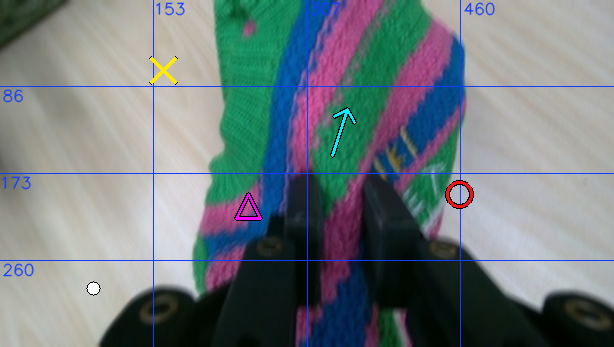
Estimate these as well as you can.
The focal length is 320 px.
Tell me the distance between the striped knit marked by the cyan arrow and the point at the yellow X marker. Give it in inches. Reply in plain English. A straight line from the striped knit marked by the cyan arrow to the point at the yellow X marker would be 7.5 in long.
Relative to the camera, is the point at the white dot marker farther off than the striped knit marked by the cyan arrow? yes
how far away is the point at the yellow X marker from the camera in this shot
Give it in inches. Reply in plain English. The range from the camera to the point at the yellow X marker is 9.1 in.
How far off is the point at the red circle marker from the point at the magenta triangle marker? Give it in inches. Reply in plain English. The 3D distance between the point at the magenta triangle marker and the point at the red circle marker comes to 4.9 in.
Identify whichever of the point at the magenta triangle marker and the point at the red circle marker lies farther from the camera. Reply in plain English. Depth comparison of the point at the magenta triangle marker and the point at the red circle marker: the farther is the point at the red circle marker.
